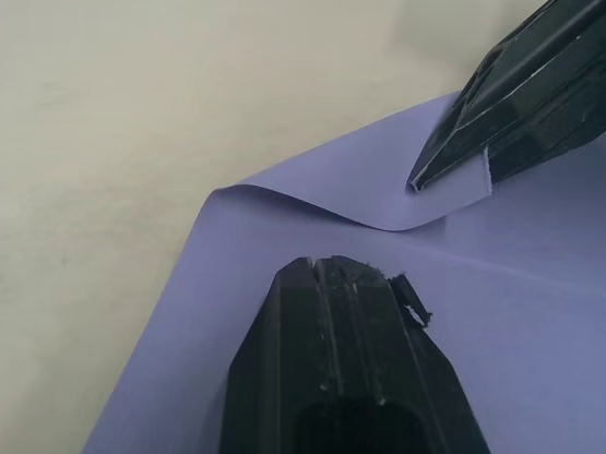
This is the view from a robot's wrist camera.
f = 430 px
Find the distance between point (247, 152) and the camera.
roughly 12.4 cm
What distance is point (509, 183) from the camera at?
roughly 11.5 cm
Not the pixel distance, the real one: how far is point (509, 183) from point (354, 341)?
roughly 7.7 cm
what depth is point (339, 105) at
roughly 13.8 cm
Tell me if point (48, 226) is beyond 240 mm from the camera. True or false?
false
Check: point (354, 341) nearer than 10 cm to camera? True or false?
true
